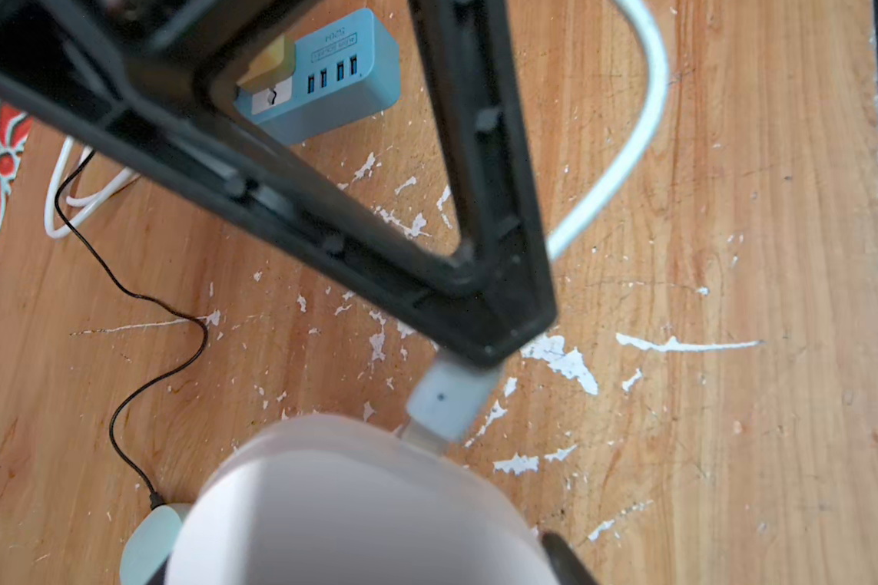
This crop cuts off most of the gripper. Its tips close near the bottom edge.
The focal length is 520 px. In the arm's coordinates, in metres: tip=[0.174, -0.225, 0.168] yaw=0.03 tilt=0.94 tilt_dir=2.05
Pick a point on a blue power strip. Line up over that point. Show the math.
Blue power strip: pixel (339, 87)
Going straight down, the gripper lands at: (371, 561)
Gap right in the picture ~ -0.093 m
Gap up in the picture ~ 0.216 m
Picture right, in the arm's axes = (cos(yaw), sin(yaw)) = (cos(0.03), sin(0.03)) = (1.000, 0.030)
Picture up, in the arm's axes = (-sin(yaw), cos(yaw)) = (-0.030, 1.000)
Move = gap right * picture right + gap up * picture up = -0.093 * (1.000, 0.030) + 0.216 * (-0.030, 1.000) = (-0.099, 0.213) m
Target = tip + move = (0.174, -0.225) + (-0.099, 0.213) = (0.075, -0.012) m
Length of the move = sqrt((-0.099)**2 + 0.213**2) = 0.235 m
Lined up to begin with (within 0.02 m)? 0.235 >= 0.02, so no
